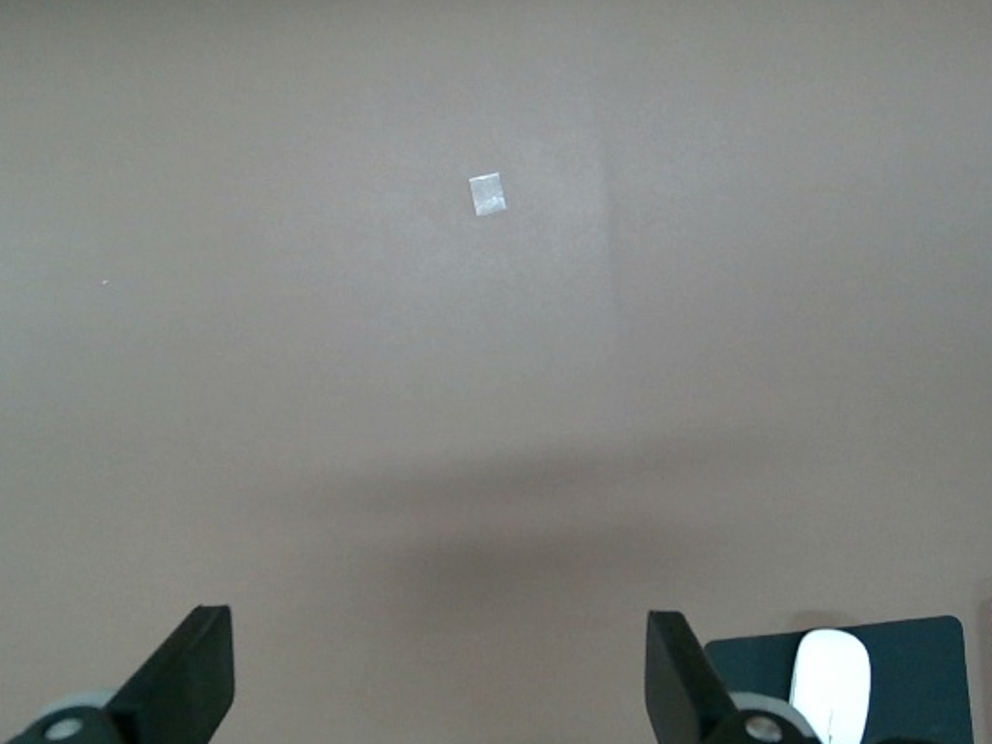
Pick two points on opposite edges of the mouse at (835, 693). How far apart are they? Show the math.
Real size ≈ 6.0 cm
Endpoints: (791, 686), (869, 699)
Size in pixels = √((869 − 791)² + (699 − 686)²) = 79 px
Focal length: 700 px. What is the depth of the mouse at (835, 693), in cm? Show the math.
Distance from the camera = focal length × real size ÷ size in pixels = 700 × 6.0 ÷ 79 = 53.2 cm
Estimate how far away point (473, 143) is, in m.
0.549
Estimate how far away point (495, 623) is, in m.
0.574
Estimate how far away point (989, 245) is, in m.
0.533
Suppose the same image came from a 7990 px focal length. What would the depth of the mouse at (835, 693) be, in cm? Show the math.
Distance from the camera = focal length × real size ÷ size in pixels = 7990 × 6.0 ÷ 79 = 606.8 cm
